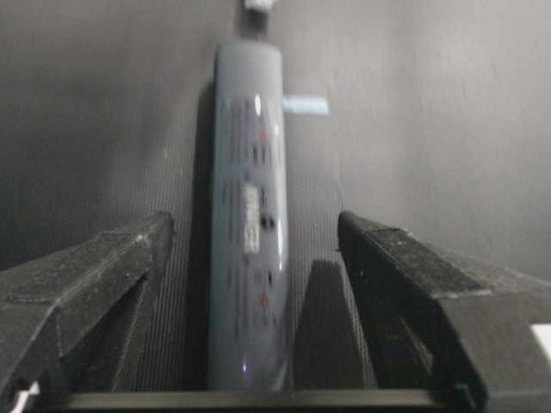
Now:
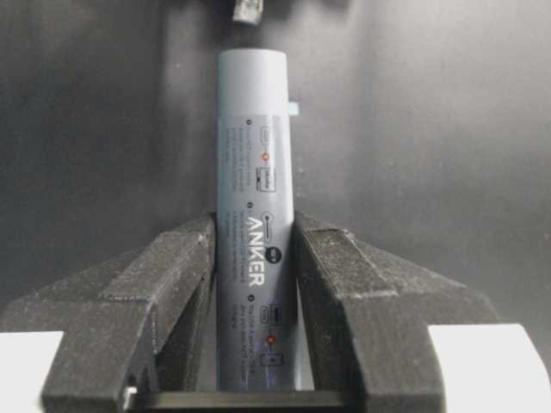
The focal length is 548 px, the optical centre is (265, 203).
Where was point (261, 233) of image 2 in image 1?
moved
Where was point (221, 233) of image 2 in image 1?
moved
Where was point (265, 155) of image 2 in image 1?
moved
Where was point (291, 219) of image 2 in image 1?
moved
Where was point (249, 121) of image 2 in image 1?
moved
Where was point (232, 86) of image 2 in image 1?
moved
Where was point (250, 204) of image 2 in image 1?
moved
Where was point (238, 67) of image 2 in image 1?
moved
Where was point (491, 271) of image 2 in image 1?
out of view
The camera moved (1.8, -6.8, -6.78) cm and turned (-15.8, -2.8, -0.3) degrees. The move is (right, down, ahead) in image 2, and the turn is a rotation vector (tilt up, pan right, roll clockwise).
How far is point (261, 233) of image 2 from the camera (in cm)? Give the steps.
Match in image 1: it moved, so can't triangulate
Depth by eye ≈ 14.6 cm
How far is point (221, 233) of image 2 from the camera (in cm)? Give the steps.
Match in image 1: it moved, so can't triangulate
Depth by eye ≈ 14.9 cm
